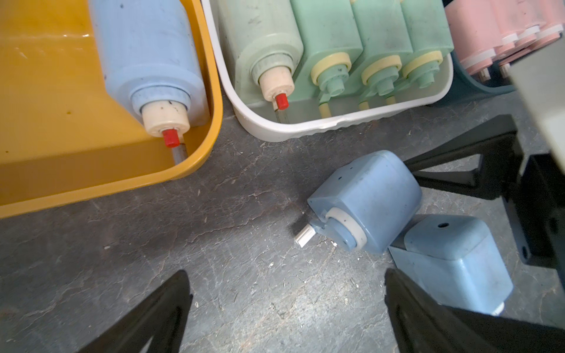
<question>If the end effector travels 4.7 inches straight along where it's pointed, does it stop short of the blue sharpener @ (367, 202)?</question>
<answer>nope</answer>
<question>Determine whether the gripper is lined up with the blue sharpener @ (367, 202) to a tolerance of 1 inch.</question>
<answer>nope</answer>
